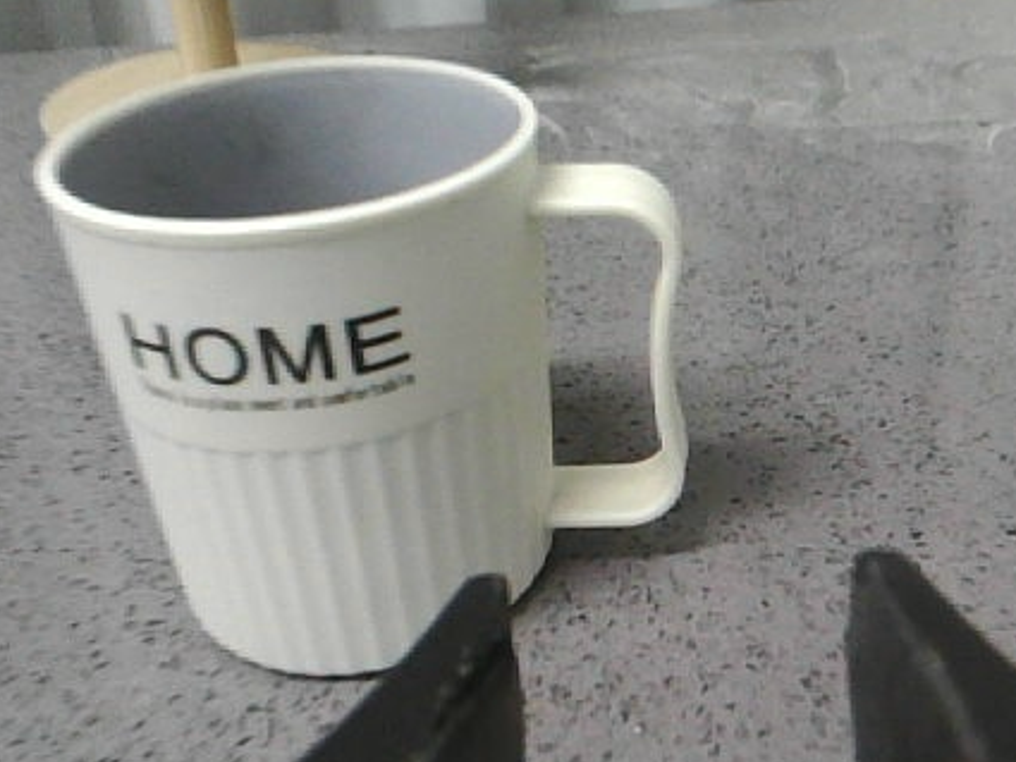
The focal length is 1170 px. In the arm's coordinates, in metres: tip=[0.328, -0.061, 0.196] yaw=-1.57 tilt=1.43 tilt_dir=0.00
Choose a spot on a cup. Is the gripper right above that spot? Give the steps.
Cup: pixel (300, 237)
Where the gripper would land: below the image
Offset right in the image ≈ -0.056 m
Offset up in the image ≈ 0.074 m
Image right, in the arm's axes = (cos(yaw), sin(yaw)) = (cos(-1.57), sin(-1.57)) = (0.001, -1.000)
Image up, in the arm's axes = (-sin(yaw), cos(yaw)) = (1.000, 0.001)
Move = offset right × image right + offset up × image up = -0.056 × (0.001, -1.000) + 0.074 × (1.000, 0.001) = (0.074, 0.056) m
New position = tip + move = (0.328, -0.061) + (0.074, 0.056) = (0.402, -0.005) m
Length of the move = √(0.074² + 0.056²) = 0.093 m
Lined up (within 0.02 m)? 0.093 ≥ 0.02, so no
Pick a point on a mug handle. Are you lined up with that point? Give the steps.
Mug handle: pixel (598, 493)
Where the gripper would land: below the image
Offset right in the image ≈ -0.019 m
Offset up in the image ≈ 0.116 m
Image right, in the arm's axes = (cos(yaw), sin(yaw)) = (cos(-1.57), sin(-1.57)) = (0.001, -1.000)
Image up, in the arm's axes = (-sin(yaw), cos(yaw)) = (1.000, 0.001)
Move = offset right × image right + offset up × image up = -0.019 × (0.001, -1.000) + 0.116 × (1.000, 0.001) = (0.116, 0.019) m
New position = tip + move = (0.328, -0.061) + (0.116, 0.019) = (0.444, -0.042) m
Length of the move = √(0.116² + 0.019²) = 0.118 m
Lined up (within 0.02 m)? 0.118 ≥ 0.02, so no
